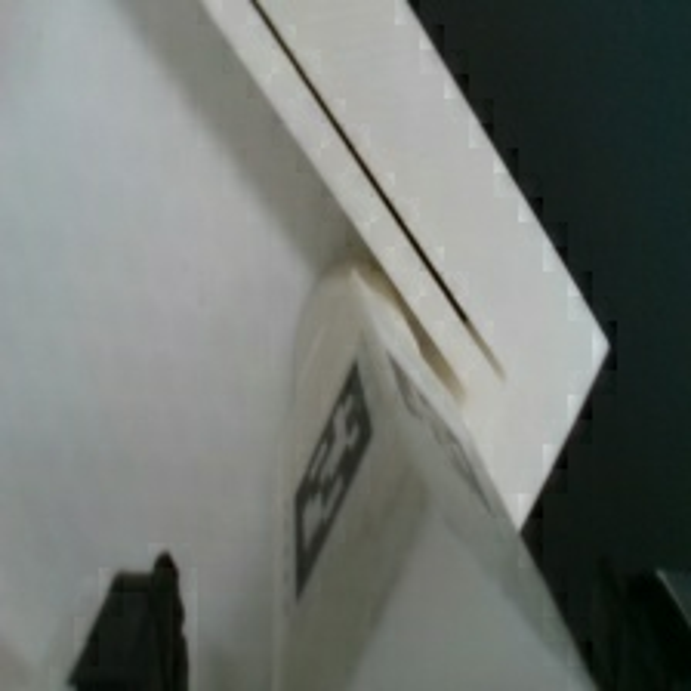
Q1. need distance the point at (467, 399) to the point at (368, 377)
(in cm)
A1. 4.8 centimeters.

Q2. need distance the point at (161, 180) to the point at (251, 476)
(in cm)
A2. 5.5 centimeters.

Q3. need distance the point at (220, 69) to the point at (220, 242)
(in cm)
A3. 2.6 centimeters.

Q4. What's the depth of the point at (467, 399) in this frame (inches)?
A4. 4.9 inches.

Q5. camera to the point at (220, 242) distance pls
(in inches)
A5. 5.4 inches.

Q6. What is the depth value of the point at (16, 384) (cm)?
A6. 13.6 centimeters.

